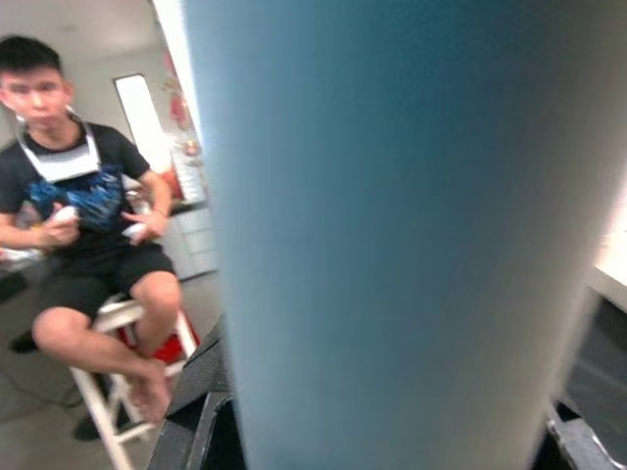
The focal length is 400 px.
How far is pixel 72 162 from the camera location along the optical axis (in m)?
1.119

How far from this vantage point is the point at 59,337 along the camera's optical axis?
0.982m

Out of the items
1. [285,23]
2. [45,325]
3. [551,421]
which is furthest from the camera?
[45,325]

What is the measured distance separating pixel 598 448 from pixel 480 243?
45 mm

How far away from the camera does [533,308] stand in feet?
0.169

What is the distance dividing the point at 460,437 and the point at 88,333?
3.853 ft

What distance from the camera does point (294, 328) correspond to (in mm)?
55

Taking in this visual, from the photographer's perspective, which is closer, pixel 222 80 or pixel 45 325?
pixel 222 80

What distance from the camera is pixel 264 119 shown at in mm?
47

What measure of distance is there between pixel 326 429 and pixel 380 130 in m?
0.045

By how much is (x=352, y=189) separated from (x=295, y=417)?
0.038 meters

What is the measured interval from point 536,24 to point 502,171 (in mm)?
15

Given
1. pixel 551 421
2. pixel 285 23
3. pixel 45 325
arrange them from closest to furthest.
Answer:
pixel 285 23 → pixel 551 421 → pixel 45 325

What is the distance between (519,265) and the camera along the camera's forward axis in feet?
0.157

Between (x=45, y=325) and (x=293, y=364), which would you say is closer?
(x=293, y=364)

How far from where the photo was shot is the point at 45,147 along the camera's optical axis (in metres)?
1.095

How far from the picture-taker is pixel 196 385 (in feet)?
0.232

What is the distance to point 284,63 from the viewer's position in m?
0.045

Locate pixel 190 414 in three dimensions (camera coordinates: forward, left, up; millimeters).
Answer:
(67, 21, -31)

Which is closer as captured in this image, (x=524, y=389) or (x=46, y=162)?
(x=524, y=389)

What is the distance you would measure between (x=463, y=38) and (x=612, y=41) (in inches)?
0.64

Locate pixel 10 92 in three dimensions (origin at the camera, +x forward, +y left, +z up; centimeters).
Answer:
(95.7, 74.4, 34.2)

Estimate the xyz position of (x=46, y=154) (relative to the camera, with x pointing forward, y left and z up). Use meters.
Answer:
(1.096, 0.751, 0.219)
